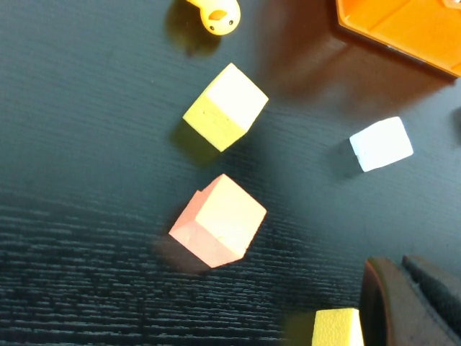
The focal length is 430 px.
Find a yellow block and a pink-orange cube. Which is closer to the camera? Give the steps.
Yellow block: pixel (226, 109), depth ≈ 28.2 cm
Pink-orange cube: pixel (218, 223), depth ≈ 25.2 cm
Comparison: 25.2 < 28.2
Answer: pink-orange cube
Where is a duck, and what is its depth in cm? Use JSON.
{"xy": [220, 14], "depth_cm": 32.8}
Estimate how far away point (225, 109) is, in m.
0.28
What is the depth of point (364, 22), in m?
0.43
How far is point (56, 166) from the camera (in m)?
0.25
